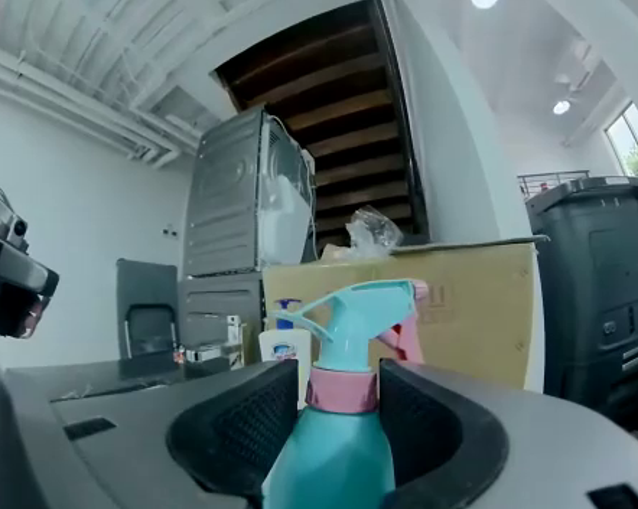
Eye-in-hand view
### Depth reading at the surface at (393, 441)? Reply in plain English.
The picture puts the surface at (393, 441) at a depth of 78 millimeters.

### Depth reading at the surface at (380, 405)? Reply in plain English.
The picture puts the surface at (380, 405) at a depth of 92 millimeters.

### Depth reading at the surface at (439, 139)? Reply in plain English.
The picture puts the surface at (439, 139) at a depth of 970 millimeters.

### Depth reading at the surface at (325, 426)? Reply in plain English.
The picture puts the surface at (325, 426) at a depth of 83 millimeters.

